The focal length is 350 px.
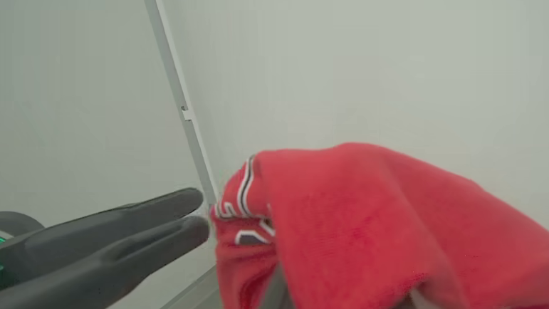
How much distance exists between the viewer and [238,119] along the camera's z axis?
833 mm

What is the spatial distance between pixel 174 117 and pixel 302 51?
0.388 metres

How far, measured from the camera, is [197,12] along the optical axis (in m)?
0.775

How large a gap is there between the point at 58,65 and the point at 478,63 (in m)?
0.719

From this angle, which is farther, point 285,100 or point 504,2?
point 285,100

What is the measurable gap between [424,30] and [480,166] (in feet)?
0.760

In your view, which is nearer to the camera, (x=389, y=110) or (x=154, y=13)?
(x=389, y=110)

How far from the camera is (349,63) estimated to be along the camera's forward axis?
60.5 centimetres

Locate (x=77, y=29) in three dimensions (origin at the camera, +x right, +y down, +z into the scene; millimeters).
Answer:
(-363, -233, 713)

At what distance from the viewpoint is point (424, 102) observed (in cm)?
54.4

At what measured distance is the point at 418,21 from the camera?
0.504m

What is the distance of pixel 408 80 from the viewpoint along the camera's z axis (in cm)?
54.8

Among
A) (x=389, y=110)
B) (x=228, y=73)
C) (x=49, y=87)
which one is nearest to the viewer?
(x=389, y=110)

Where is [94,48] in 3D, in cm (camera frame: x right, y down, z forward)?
(-34.9, -20.7, 74.8)

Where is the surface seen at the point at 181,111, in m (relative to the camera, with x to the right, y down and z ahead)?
(-0.226, -0.107, 0.913)

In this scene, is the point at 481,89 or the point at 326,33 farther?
the point at 326,33

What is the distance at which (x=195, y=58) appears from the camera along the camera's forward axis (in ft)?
2.763

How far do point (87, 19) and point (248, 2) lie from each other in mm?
308

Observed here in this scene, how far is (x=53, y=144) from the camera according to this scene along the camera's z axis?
70.4 centimetres

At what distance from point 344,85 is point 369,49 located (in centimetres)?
8.3

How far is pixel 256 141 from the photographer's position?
2.696ft

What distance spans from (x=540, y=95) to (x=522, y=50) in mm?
67

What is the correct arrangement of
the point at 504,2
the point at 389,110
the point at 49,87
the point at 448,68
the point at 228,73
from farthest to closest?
the point at 228,73
the point at 49,87
the point at 389,110
the point at 448,68
the point at 504,2
